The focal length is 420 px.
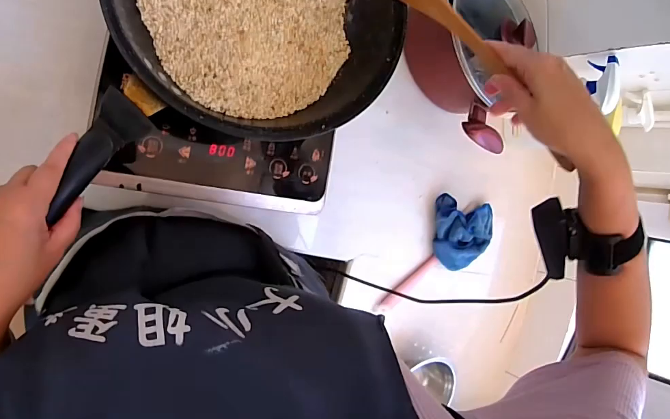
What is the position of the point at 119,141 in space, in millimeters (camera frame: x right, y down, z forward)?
(-168, -53, 298)

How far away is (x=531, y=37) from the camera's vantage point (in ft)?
1.802

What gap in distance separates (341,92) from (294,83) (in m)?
0.053

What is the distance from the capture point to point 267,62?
407 mm

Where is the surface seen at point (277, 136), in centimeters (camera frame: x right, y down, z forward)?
(-5.2, -6.6, 37.9)

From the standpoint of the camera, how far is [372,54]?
1.479 feet

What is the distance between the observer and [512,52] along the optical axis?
31.2 centimetres

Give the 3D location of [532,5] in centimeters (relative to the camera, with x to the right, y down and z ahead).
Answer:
(42.2, -38.9, 71.2)

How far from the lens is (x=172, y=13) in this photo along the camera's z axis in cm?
37.4

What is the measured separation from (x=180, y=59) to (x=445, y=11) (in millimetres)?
266

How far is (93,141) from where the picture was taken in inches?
11.13

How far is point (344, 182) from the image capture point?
626mm

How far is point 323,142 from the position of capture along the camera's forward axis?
1.685 ft

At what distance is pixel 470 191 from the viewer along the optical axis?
2.529 ft
